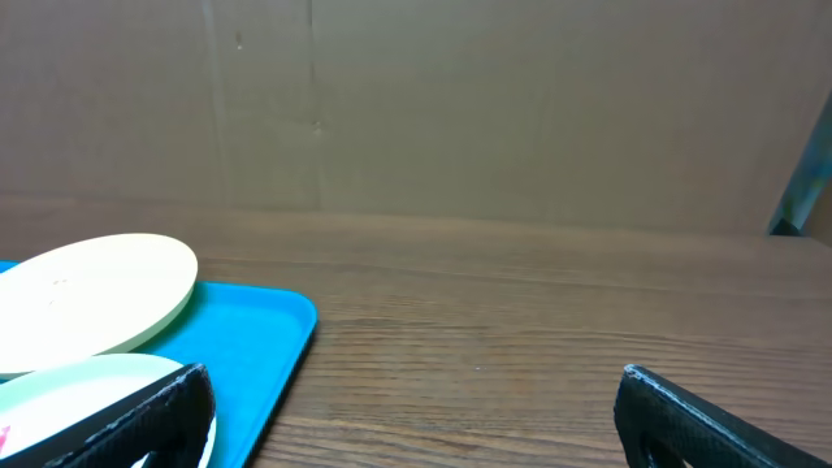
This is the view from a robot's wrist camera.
Measured along the approach axis, the fingertips are short of the white plate @ (94, 297) by 26.6cm.
The side-to-side move that centers the gripper on the white plate @ (94, 297) is 30.8cm to the left.
The distance from the fingertips to the tray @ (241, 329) is 32.7cm.
